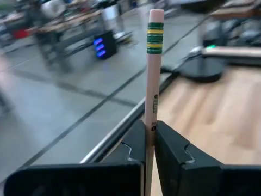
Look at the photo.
Prompt: The wooden pencil at (152, 81) is how far from the camera? Round it.
Response: Estimated at 0.1 metres.

Prompt: What's the camera's distance to pixel (240, 15)? Round it.
Response: It's about 1.4 metres away.

Prompt: In the actual world, pixel (56, 98) is how far from the wooden pencil at (152, 81)? Round it.
Response: Around 2.9 metres.

Prompt: Which lies at the greater depth: pixel (37, 116) or pixel (0, 41)?
Response: My answer is pixel (0, 41).

Prompt: Relative to the camera, is pixel (56, 98) nearer than pixel (163, 155)?
Response: Nope.

